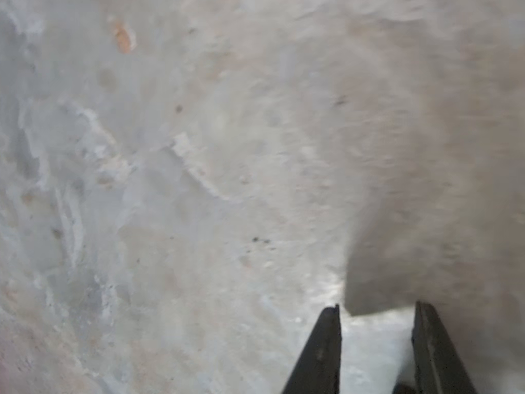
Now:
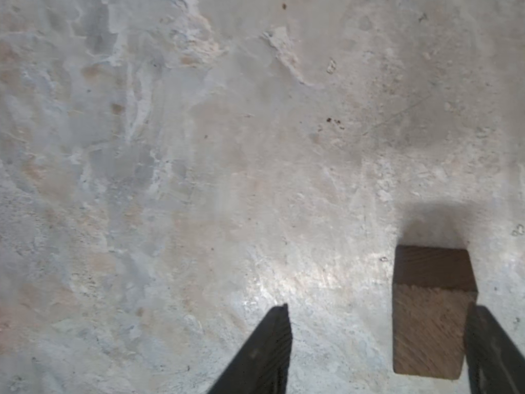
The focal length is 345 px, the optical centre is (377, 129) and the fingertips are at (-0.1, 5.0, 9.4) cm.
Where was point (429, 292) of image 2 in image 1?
out of view
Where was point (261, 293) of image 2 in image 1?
out of view
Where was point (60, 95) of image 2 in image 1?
[11, 222]
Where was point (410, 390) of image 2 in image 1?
out of view
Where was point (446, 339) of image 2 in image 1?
out of view
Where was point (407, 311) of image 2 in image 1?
out of view
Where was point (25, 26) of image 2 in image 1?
out of view
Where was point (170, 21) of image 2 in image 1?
[78, 140]
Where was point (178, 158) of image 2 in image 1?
[119, 283]
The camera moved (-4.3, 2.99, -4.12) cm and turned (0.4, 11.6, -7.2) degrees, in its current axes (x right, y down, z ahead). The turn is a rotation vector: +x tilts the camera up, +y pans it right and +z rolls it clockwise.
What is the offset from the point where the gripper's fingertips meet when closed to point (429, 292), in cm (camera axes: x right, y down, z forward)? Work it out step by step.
Same point in image 1: out of view, so can't triangulate
Depth by eye ≈ 12.1 cm
Right of the camera ≈ 1.9 cm
Down from the camera ≈ 5.3 cm
Offset = (right, down, depth) - fingertips = (1.9, 5.3, 12.1) - (-0.1, 5.0, 9.4) = (2.0, 0.3, 2.7) cm
If I closed now, would that point be between the fingertips? no
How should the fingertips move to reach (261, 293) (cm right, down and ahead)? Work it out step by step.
Same point in image 1: out of view, so can't triangulate
Depth by eye ≈ 15.9 cm
Right of the camera ≈ -5.3 cm
Down from the camera ≈ 7.0 cm
Offset = (right, down, depth) - fingertips = (-5.3, 7.0, 15.9) - (-0.1, 5.0, 9.4) = (-5.2, 2.0, 6.5) cm
If I closed now, would that point be between the fingertips? no
